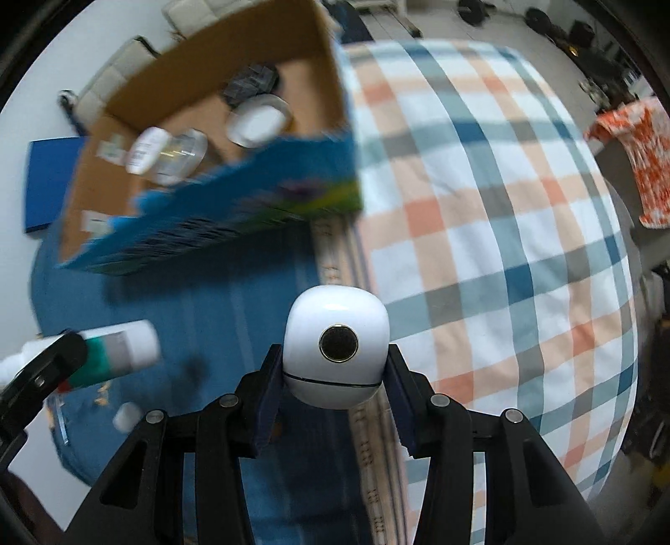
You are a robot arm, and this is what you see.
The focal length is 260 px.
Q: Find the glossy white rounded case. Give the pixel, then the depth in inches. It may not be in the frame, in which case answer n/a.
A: (337, 346), 4.0 inches
